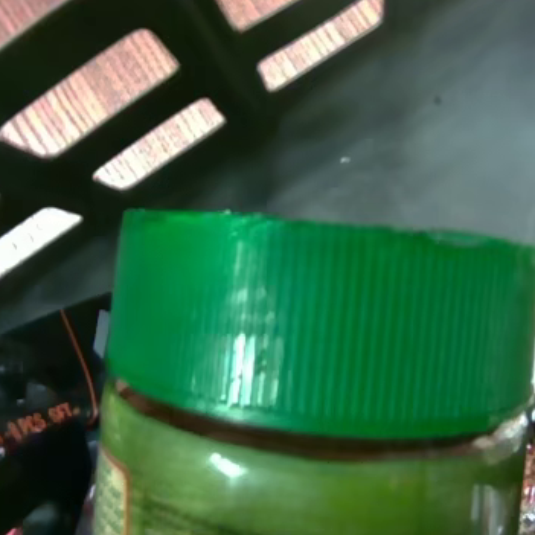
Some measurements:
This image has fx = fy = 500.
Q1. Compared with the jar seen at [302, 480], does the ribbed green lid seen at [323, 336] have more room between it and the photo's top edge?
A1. no

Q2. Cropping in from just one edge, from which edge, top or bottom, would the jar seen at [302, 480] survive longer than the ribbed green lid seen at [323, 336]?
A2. top

